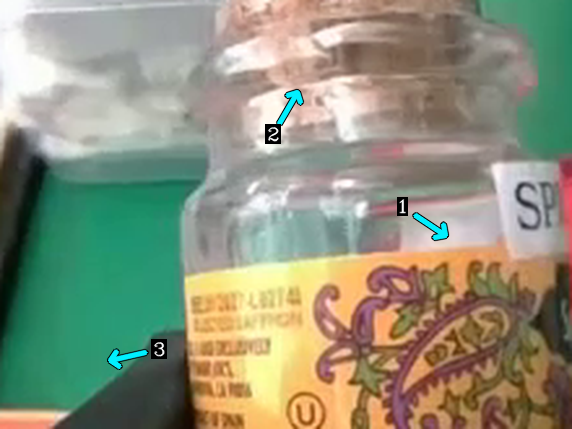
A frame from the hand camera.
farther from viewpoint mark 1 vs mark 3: mark 3
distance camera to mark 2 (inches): 3.4
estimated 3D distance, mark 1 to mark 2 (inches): 0.8
